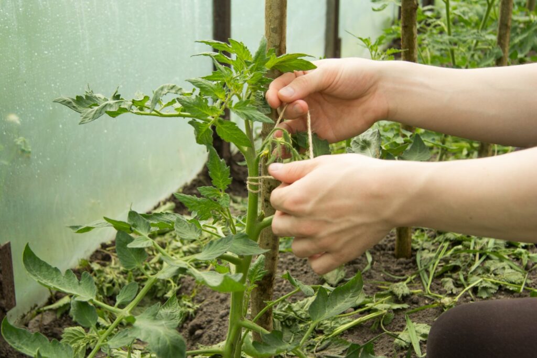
How far is the green leaf @ column 57, row 277 from me, looking through this camera? Use cm. Number only. 80.2
I need to know which of point column 197, row 203 and point column 24, row 97 is farther from the camera. point column 24, row 97
please estimate depth for point column 29, row 172
Use cm. Number only. 119.1
Estimate depth: point column 269, row 272. Use cm. Number only. 100.5
